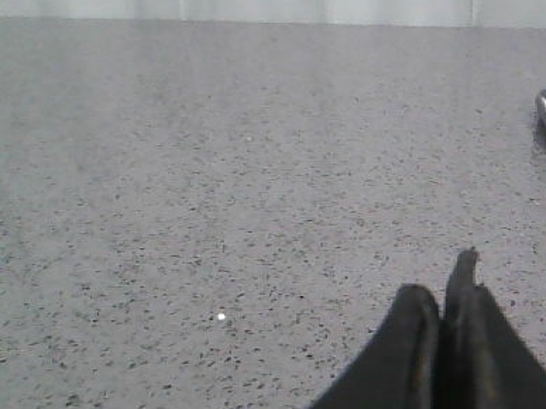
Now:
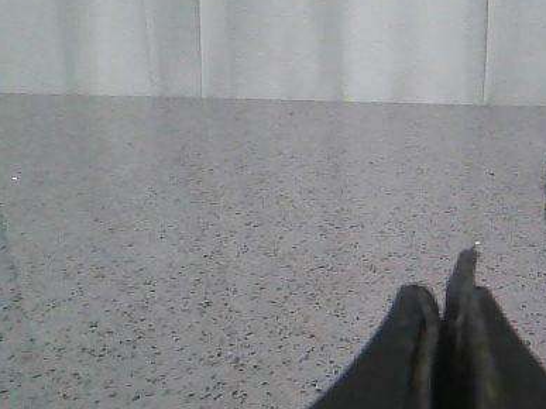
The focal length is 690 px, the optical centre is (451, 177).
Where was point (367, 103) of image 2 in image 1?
[352, 26]
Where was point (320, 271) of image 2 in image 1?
[308, 225]
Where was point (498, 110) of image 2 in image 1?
[487, 34]
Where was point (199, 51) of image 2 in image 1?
out of view
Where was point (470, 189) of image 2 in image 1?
[457, 129]
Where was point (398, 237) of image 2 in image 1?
[385, 185]
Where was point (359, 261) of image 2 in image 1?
[346, 213]
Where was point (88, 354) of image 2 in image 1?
[82, 320]
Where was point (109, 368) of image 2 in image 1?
[104, 334]
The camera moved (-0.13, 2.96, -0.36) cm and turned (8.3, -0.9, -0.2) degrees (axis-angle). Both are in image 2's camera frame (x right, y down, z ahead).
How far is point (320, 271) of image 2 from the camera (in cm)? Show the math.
In image 1: (308, 225)
Lens distortion: small
Without the rotation = (308, 225) rotated by (-8.3, 0.9, 0.2) degrees = (316, 326)
Parallax in y = 326 - 271 = 55 px
Pixels from centre = 326 - 177 = 149 px
Depth = (focal length × move down - pixels from centre × move ahead) / parallax = (690 × 2.96 - 149 × (-0.36)) / 55 = (2042.4 - (-53.64)) / 55 = 2096.04 / 55 = 38.1 cm
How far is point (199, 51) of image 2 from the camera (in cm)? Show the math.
In image 1: out of view, so can't triangulate
Depth ≈ 76.1 cm
